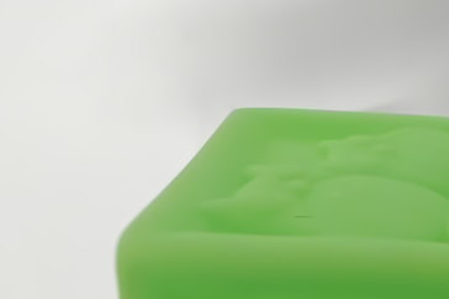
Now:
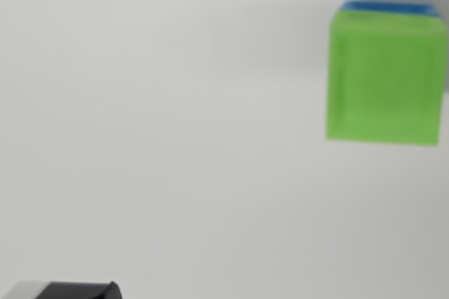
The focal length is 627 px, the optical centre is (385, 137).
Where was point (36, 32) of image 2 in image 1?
out of view
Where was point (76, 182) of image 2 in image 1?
out of view
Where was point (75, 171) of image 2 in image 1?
out of view
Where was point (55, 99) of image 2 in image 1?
out of view
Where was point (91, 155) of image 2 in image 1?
out of view
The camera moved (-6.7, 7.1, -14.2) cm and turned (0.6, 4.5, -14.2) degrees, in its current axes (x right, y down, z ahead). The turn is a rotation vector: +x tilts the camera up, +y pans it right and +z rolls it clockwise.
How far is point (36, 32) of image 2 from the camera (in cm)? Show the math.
Same point in image 1: out of view, so can't triangulate
Depth ≈ 38.8 cm
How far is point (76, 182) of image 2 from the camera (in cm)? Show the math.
Same point in image 1: out of view, so can't triangulate
Depth ≈ 41.7 cm
